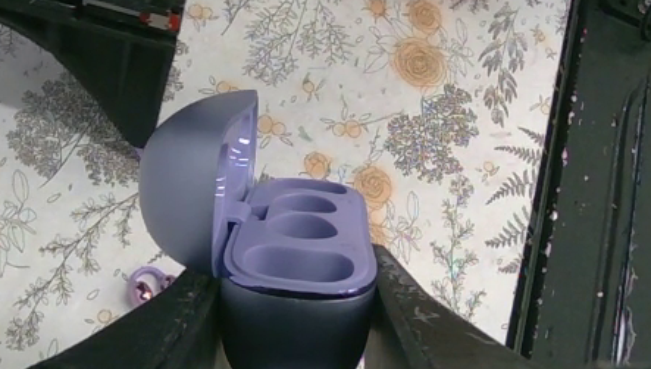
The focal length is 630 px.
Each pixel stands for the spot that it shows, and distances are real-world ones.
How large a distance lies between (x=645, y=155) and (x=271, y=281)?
46.3cm

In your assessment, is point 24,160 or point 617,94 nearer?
point 24,160

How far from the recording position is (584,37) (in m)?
0.512

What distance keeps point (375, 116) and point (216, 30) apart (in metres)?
0.125

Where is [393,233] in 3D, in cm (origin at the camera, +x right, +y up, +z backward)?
(4.4, -3.2, -41.9)

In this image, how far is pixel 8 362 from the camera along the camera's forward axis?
0.337 meters

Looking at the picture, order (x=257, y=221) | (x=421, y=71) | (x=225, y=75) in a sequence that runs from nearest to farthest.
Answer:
(x=257, y=221), (x=225, y=75), (x=421, y=71)

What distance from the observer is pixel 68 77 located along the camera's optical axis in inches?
15.53

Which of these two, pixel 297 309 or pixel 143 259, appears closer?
pixel 297 309

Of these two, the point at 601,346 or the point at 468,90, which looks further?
the point at 468,90

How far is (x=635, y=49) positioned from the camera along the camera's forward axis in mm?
521

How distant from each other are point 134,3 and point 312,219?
0.735ft

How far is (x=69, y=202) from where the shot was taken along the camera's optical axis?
37.1cm

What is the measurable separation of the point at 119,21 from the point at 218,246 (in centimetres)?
24.3

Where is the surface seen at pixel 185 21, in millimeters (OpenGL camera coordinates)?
(-96, 111, -428)

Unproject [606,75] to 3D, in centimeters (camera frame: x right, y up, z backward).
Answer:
(22.2, 8.6, -50.5)

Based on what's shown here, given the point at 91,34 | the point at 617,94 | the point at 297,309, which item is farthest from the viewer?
the point at 617,94

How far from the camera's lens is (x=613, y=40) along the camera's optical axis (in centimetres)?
51.9

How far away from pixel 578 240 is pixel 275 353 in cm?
39.4

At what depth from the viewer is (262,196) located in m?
0.135

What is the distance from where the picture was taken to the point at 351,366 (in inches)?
4.42

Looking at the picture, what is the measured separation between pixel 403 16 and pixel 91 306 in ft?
0.979

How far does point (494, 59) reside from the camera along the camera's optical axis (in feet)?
1.590
